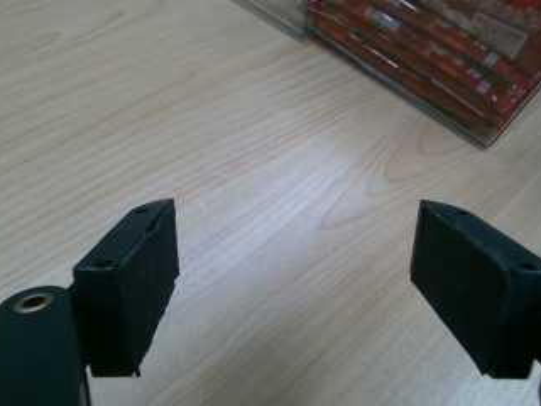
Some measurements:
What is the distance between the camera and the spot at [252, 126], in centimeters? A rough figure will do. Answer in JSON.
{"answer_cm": 20}
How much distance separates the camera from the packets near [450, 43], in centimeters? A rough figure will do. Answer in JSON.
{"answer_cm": 19}
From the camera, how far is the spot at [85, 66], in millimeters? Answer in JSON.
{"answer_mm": 220}
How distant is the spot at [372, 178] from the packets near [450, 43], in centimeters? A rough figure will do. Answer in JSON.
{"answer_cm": 8}
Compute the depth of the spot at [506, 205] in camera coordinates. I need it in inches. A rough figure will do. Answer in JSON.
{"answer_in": 7}
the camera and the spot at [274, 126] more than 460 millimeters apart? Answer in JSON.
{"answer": false}
